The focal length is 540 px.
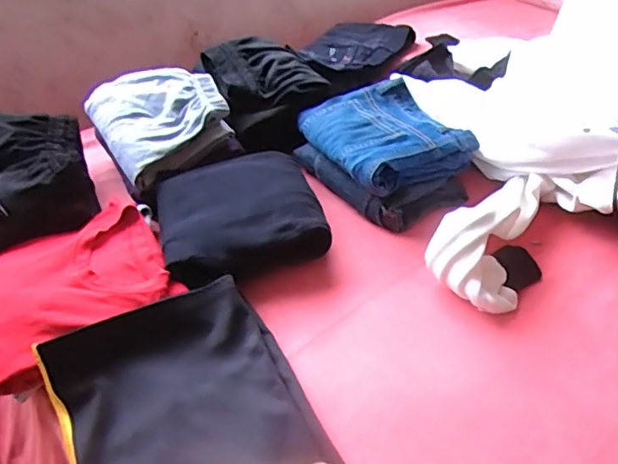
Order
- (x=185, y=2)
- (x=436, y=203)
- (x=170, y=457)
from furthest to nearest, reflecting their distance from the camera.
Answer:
(x=185, y=2) > (x=436, y=203) > (x=170, y=457)

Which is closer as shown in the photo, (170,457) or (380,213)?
(170,457)

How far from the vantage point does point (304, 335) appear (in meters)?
0.67

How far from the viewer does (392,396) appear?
591 millimetres

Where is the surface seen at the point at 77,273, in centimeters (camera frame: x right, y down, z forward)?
(-28.4, 5.2, 69.4)

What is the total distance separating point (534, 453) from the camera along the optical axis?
1.702 ft

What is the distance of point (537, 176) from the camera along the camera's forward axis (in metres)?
0.78

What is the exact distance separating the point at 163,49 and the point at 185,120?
0.49 m

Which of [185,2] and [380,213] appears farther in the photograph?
[185,2]

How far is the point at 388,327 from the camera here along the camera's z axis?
666 millimetres

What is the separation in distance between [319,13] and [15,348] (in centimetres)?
115.4

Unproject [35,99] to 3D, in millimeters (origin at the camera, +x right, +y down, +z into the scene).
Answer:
(-572, -279, 1187)

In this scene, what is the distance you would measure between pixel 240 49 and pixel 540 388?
75.1 cm

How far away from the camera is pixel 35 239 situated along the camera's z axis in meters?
0.76

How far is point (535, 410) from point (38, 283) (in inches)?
23.51

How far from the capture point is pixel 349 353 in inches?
25.24

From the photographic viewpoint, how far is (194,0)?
4.064 ft

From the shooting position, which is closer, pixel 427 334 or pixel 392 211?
pixel 427 334

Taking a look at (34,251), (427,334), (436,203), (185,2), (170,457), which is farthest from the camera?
(185,2)

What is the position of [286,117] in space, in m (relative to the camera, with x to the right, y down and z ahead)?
(-0.037, -0.189, 0.905)

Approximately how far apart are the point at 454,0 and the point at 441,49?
499mm

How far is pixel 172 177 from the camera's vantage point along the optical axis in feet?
2.67

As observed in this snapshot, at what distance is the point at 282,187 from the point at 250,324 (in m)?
0.20
